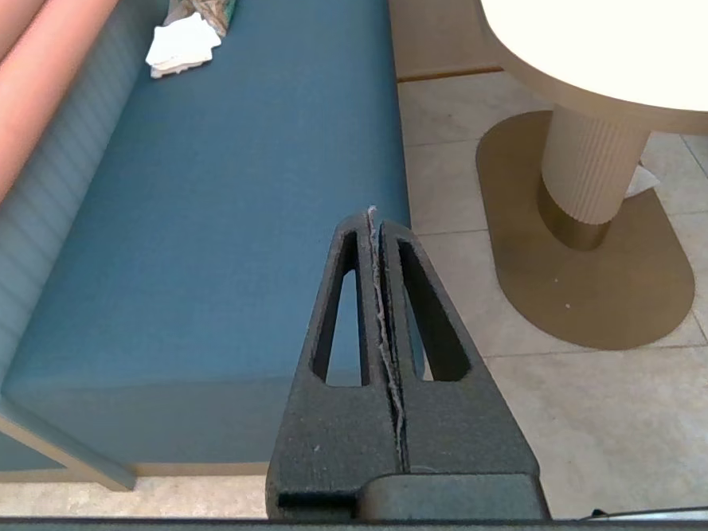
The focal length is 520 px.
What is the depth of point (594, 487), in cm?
96.4
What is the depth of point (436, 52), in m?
1.763
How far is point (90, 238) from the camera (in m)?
0.789
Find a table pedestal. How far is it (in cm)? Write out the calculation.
Position in the image: (593, 267)
Endpoints: (493, 256), (660, 205)
Size in pixels = √((660 - 493)² + (256 - 205)²) = 175 px
Real size ≈ 44.6 cm
Distance = focal length × real size / size in pixels = 520 × 44.6 / 175 = 132.5 cm
